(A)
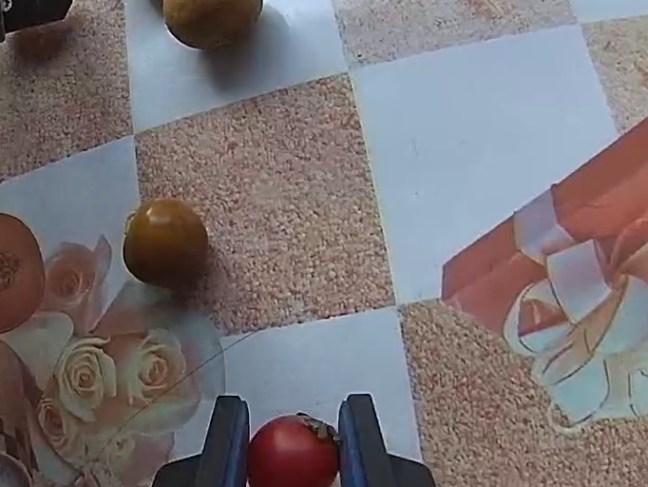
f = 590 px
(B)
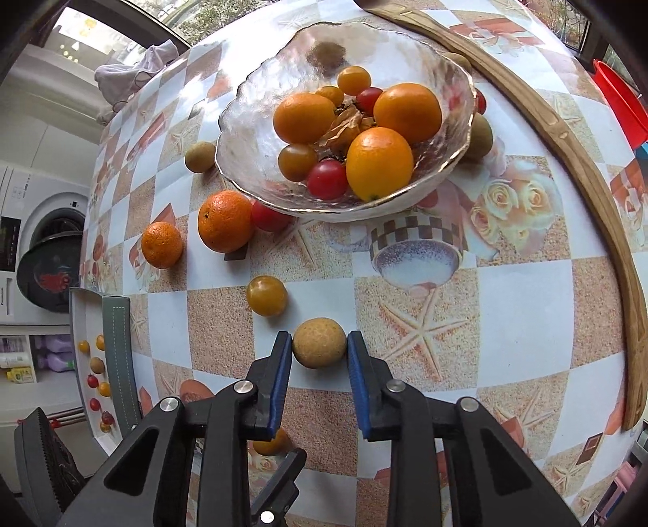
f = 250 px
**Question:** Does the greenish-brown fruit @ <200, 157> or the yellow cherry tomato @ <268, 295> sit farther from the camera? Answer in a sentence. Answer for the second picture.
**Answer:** Between the yellow cherry tomato @ <268, 295> and the greenish-brown fruit @ <200, 157>, the one that lies farther from the camera is the greenish-brown fruit.

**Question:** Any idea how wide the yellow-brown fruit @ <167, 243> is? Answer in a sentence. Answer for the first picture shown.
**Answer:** The real-world width of the yellow-brown fruit @ <167, 243> is close to 2.3 cm.

